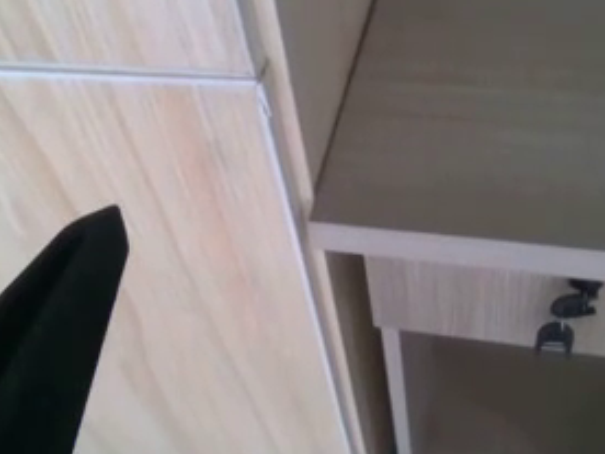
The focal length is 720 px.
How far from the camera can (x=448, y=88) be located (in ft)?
1.672

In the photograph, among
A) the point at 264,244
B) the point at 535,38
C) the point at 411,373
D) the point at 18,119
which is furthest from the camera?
the point at 411,373

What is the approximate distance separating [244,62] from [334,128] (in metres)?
0.147

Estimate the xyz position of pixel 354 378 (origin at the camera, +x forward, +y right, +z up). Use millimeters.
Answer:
(636, 46, -136)

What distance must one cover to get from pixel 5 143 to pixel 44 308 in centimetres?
38.1

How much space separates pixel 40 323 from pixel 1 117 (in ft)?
1.214

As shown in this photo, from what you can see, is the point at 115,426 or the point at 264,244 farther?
the point at 115,426

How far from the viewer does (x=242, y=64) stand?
1.180 ft

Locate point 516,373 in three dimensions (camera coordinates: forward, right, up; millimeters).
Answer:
(982, 298, -206)

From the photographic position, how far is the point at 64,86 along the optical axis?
0.402 m

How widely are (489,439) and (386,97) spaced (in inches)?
23.26

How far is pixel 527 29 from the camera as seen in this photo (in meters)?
0.540

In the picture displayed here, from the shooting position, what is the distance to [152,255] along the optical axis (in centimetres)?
51.8

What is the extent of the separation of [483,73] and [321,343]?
23.8 cm

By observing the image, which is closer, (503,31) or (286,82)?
(286,82)

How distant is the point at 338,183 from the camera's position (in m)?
0.468

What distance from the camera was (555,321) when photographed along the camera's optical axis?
47.6 centimetres

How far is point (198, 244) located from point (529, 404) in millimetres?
638

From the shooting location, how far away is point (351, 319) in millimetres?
578

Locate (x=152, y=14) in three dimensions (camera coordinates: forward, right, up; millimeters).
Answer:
(349, -71, 101)

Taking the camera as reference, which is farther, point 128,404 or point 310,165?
point 128,404

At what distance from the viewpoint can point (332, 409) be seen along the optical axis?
661 millimetres

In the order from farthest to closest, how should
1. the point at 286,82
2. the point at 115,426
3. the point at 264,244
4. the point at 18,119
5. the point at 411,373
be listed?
the point at 115,426
the point at 411,373
the point at 264,244
the point at 18,119
the point at 286,82
